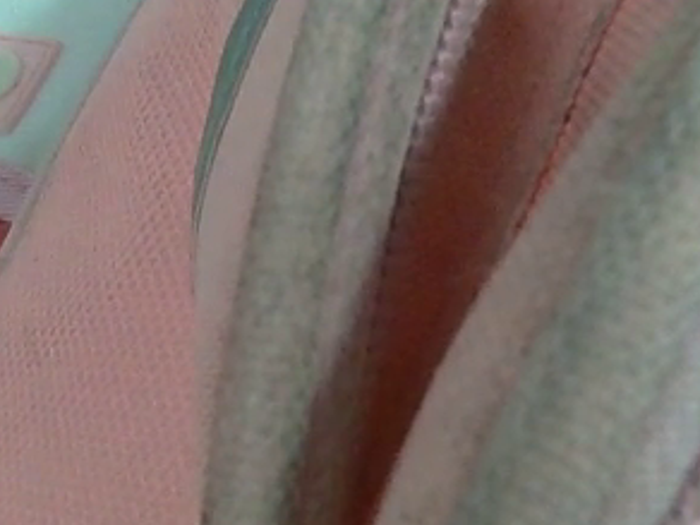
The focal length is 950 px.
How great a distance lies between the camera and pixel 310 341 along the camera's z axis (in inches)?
2.47

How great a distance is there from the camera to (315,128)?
0.064 m

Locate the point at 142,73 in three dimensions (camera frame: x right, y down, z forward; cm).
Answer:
(-3.9, -3.5, 17.6)

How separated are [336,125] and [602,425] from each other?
2.7 cm

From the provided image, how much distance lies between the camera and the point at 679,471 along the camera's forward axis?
1.93 inches

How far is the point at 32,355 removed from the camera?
0.160 meters

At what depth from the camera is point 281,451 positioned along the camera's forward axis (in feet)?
0.201

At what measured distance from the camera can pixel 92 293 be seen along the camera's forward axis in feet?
0.522

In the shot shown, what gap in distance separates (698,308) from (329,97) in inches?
1.08

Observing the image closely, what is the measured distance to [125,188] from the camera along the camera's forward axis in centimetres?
16.4

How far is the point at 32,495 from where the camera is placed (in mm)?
149

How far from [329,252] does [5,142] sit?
15.4 centimetres

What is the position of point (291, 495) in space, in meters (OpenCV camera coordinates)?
(-0.004, 0.015, 0.061)

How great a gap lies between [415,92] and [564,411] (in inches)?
0.99

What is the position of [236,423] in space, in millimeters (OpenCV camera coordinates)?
(-8, 11, 62)

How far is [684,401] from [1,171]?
17.3 centimetres

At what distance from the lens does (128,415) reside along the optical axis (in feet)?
0.491
